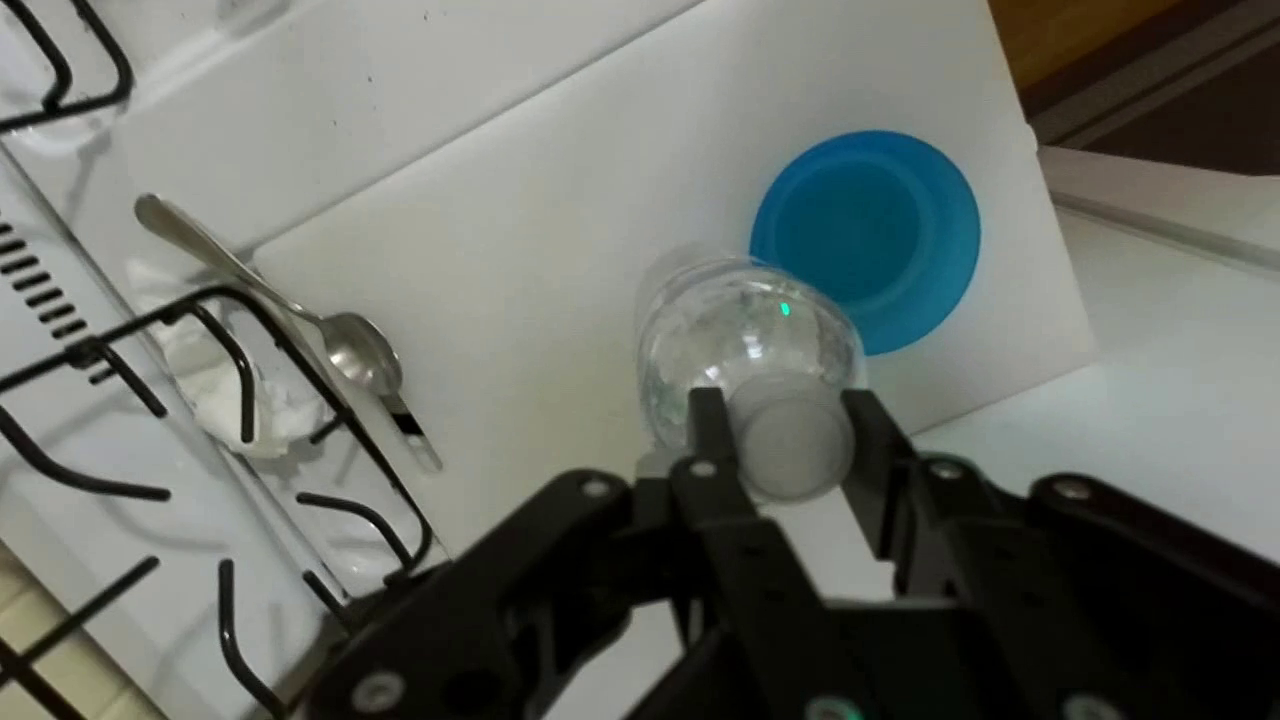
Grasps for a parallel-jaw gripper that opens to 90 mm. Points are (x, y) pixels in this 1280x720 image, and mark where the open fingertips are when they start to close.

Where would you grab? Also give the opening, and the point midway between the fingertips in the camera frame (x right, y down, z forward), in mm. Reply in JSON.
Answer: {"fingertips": [[345, 563], [393, 617]], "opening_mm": 55, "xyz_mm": [-198, 165, 528]}

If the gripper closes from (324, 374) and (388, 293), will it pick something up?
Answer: Yes

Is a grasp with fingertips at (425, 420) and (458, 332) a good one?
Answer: No

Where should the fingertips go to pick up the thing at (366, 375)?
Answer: [[327, 382], [362, 277]]

